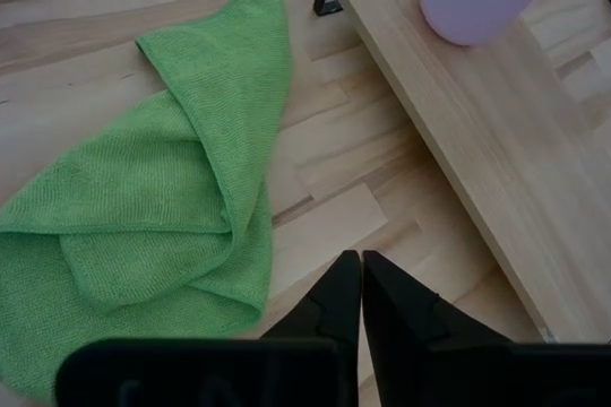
(1) Are my finger tips less than 0.3 m off from the green cloth @ x=122, y=253?
Solution: Yep.
(2) What is the lateral distance, with direction, from the gripper tips to the light purple mug @ x=466, y=22?
Solution: Right: 0.108 m.
(3) What's the range from the camera to the light purple mug @ x=466, y=22?
Solution: 0.309 m.
